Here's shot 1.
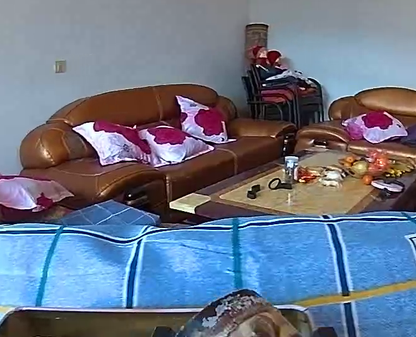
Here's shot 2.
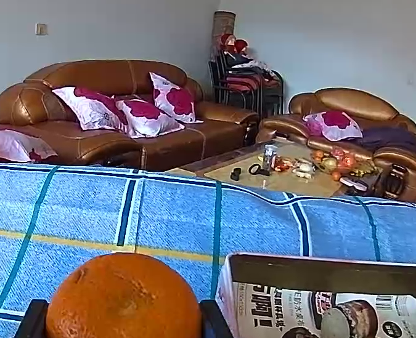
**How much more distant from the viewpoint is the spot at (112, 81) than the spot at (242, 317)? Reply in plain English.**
About 2.50 m.

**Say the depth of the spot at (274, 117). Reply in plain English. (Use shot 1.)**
It's 3.87 m away.

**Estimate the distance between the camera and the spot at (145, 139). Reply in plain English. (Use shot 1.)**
About 2.50 m.

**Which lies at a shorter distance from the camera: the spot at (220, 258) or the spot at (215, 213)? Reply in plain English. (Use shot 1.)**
The spot at (220, 258) is in front.

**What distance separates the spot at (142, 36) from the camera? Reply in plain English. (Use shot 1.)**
About 3.17 m.

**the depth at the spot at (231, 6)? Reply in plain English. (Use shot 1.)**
It's 4.08 m away.

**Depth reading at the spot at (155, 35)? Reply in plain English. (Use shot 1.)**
It's 3.28 m away.

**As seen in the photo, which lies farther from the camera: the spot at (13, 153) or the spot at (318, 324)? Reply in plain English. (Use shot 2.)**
The spot at (13, 153) is further away.

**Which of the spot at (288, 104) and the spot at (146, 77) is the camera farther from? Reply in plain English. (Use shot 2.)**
The spot at (288, 104).

